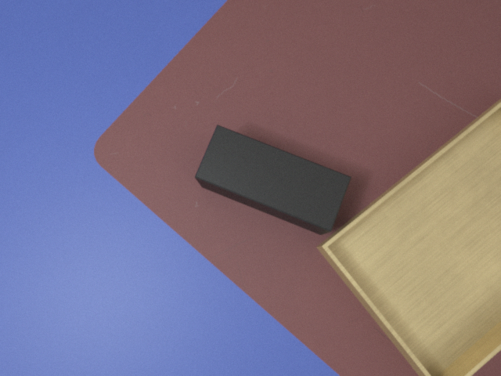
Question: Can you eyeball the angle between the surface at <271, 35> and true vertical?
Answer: Around 90 degrees

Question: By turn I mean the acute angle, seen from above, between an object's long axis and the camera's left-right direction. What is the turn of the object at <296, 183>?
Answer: Around 22 degrees

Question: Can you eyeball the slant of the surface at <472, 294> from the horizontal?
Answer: Around 0 degrees

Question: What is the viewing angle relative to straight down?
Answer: Around 9 degrees

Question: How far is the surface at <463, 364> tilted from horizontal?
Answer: Around 90 degrees

